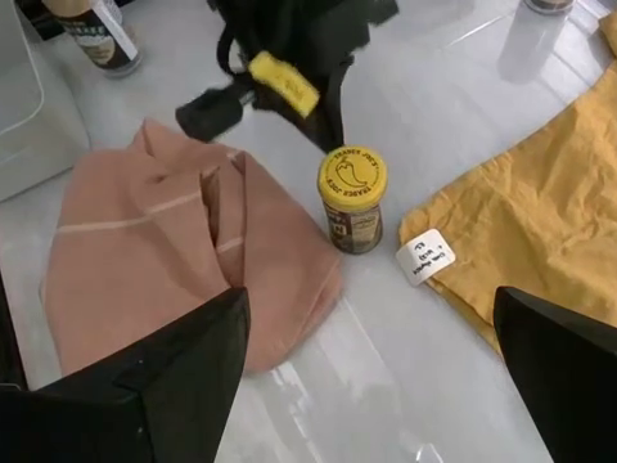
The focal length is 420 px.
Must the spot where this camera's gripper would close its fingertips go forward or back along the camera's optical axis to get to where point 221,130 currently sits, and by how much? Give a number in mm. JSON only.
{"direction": "forward", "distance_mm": 165}

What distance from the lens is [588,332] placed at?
0.074 m

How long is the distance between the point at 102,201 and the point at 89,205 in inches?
0.47

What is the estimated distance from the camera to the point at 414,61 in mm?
455

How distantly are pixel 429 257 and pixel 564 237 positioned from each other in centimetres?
11.4

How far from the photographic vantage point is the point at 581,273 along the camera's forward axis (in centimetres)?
31.9

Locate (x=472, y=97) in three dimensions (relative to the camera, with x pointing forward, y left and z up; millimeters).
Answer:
(427, -173, 141)

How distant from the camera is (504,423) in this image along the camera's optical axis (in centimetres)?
31.1

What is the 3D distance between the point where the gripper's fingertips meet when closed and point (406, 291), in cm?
26.4

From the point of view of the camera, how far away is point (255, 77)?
0.276 meters

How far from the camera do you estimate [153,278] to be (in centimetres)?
36.8

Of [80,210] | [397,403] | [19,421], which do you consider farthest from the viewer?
[80,210]

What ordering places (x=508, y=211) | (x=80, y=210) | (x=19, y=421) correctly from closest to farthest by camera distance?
(x=19, y=421) → (x=508, y=211) → (x=80, y=210)

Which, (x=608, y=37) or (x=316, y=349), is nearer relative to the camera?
(x=316, y=349)

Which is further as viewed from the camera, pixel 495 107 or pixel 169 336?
pixel 495 107

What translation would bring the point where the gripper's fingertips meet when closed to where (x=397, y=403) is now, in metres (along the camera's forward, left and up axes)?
(0.220, -0.054, -0.118)

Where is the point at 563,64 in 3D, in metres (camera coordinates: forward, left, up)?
(0.425, -0.273, 0.178)

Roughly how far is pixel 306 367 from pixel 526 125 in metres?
0.317

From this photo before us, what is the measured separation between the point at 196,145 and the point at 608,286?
0.390 m

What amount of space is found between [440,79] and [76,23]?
38.0 centimetres

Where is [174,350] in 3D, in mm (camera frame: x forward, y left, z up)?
(71, 22, -20)

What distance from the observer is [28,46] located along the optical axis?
42.5 cm

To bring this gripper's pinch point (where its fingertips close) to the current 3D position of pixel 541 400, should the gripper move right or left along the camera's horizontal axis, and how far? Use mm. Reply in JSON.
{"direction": "right", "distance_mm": 30}

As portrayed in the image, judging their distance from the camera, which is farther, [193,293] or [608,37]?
[608,37]

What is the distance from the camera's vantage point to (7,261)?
43.2 centimetres

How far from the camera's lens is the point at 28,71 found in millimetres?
521

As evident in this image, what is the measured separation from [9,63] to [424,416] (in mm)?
600
